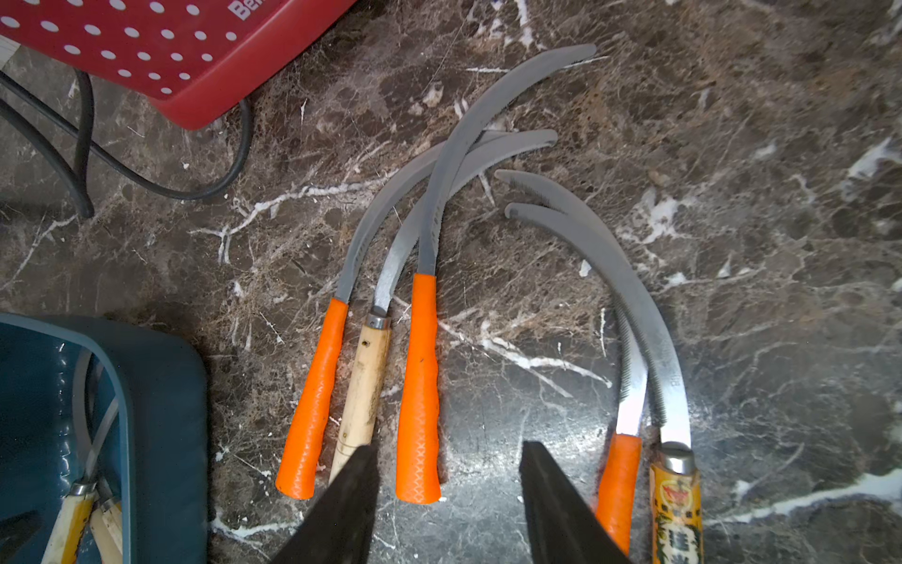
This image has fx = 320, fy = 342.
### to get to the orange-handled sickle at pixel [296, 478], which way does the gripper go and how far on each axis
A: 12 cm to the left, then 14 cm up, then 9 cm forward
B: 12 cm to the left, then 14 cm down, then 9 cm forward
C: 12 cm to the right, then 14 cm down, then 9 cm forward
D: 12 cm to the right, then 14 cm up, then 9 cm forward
B

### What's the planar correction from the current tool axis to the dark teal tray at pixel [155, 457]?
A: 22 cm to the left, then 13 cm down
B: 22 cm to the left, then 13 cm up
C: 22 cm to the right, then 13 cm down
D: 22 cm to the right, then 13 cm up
A

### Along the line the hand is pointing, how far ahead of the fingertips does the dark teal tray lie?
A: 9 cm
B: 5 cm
A

